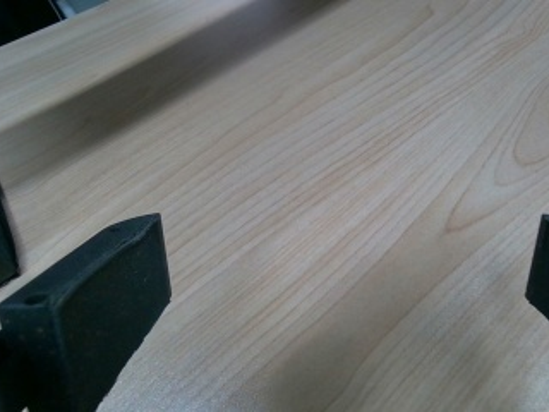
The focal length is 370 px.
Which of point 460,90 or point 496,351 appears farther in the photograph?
point 460,90

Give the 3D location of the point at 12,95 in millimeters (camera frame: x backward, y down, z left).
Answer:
(-340, -95, 223)

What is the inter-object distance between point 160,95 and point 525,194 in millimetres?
234

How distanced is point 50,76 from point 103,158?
17.6cm

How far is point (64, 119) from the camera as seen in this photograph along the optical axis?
281 mm

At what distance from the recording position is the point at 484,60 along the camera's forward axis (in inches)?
8.14

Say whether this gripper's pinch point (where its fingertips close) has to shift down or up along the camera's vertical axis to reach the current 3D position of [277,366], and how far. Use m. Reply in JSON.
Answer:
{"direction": "down", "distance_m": 0.044}

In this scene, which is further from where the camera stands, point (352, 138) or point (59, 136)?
point (59, 136)

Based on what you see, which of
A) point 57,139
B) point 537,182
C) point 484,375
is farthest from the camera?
point 57,139

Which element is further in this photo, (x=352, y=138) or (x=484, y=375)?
(x=352, y=138)

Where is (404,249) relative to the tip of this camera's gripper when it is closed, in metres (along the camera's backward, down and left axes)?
(-0.024, 0.009, -0.028)

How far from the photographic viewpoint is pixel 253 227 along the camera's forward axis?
163 millimetres

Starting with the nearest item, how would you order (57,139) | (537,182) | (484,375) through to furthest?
(484,375), (537,182), (57,139)

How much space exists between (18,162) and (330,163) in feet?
0.686

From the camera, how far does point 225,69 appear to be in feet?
0.904

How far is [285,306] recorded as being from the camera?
0.133 metres

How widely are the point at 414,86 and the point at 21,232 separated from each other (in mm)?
223

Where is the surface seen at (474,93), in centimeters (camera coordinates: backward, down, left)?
(-18.9, -6.0, -10.7)

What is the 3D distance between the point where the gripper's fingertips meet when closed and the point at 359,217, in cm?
4.2

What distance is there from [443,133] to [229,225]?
11.1cm

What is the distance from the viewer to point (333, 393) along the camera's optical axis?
0.352 feet

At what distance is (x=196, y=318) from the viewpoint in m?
0.139

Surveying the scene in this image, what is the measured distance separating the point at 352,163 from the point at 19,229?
0.172m

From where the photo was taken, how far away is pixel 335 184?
167mm

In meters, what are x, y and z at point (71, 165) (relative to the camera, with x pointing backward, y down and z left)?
(-0.235, -0.024, 0.121)

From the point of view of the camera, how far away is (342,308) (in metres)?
0.126

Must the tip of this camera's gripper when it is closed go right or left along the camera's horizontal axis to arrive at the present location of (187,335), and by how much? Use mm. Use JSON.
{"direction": "left", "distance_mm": 50}
